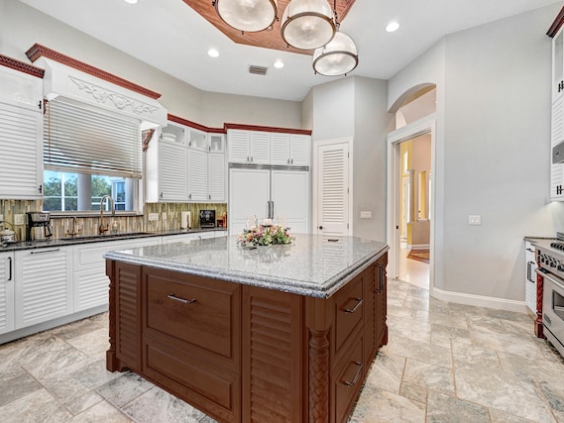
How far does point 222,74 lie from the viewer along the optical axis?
182 inches

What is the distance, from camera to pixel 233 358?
140 centimetres

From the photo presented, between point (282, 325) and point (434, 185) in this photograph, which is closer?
point (282, 325)

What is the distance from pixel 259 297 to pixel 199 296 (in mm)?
407

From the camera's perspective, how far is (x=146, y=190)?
4.23 metres

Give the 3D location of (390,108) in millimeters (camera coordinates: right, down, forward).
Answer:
(1833, -1741, 4624)

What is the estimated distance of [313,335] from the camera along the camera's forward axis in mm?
1154

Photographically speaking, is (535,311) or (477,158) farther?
(477,158)

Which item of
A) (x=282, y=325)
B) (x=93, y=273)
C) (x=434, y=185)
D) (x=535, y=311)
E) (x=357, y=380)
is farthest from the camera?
(x=434, y=185)

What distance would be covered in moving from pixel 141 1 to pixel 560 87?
4462mm

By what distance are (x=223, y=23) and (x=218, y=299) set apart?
3293 millimetres

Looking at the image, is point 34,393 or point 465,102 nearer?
point 34,393

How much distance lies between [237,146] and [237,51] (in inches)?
57.7

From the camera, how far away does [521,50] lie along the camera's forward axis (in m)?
3.09

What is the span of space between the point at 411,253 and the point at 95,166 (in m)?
7.46

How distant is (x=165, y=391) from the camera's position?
1.85 metres

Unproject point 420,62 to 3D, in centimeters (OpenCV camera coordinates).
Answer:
(201, -215, 394)

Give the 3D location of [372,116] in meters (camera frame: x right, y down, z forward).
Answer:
(1.51, -1.59, 4.58)

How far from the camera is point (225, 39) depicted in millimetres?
3659

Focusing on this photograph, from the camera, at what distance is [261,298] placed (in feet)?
4.22

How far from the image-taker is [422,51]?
3840mm

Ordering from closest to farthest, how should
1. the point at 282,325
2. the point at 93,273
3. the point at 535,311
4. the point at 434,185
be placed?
the point at 282,325 < the point at 535,311 < the point at 93,273 < the point at 434,185

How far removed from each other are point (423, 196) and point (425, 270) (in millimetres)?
4003
